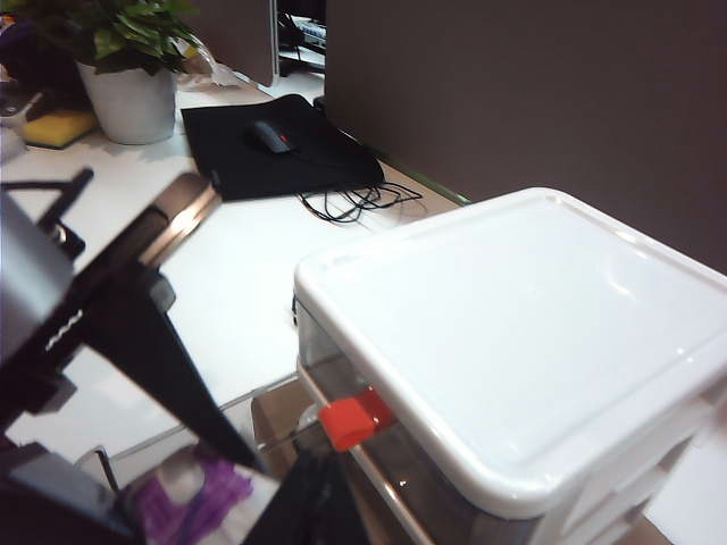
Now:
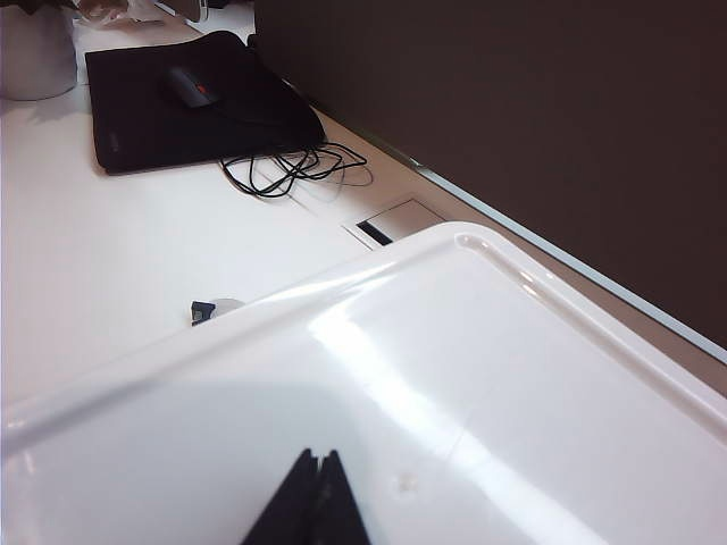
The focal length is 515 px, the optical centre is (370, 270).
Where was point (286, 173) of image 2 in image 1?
[354, 205]
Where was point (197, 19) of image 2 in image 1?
[269, 85]
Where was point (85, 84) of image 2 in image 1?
[182, 133]
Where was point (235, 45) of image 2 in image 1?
[306, 106]
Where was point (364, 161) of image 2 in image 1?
[418, 196]
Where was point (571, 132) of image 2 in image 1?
[600, 166]
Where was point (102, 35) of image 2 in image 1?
[188, 96]
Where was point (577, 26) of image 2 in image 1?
[603, 84]
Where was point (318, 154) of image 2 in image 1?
[380, 191]
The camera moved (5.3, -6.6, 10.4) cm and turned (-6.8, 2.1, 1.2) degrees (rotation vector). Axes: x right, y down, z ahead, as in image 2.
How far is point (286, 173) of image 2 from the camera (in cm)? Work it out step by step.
Match in image 1: (354, 205)
Lens distortion: small
Without the rotation = (354, 205) rotated by (6.8, -2.1, -1.2) degrees = (332, 142)
Shift in x = 332 − 286 = 46 px
Pixels from centre = 332 − 370 = -38 px
Depth = (focal length × move right − pixels from centre × move ahead) / shift = (515 × 5.3 − (-38) × 10.4) / 46 = (2729.5 − (-395.2)) / 46 = 3124.7 / 46 = 67.9 cm
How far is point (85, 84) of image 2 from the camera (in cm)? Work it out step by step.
Match in image 1: (182, 133)
Lens distortion: small
Without the rotation = (182, 133) rotated by (6.8, -2.1, -1.2) degrees = (149, 67)
Shift in x = 149 − 85 = 64 px
Pixels from centre = 149 − 370 = -221 px
Depth = (focal length × move right − pixels from centre × move ahead) / shift = (515 × 5.3 − (-221) × 10.4) / 64 = (2729.5 − (-2298.4)) / 64 = 5027.9 / 64 = 78.6 cm
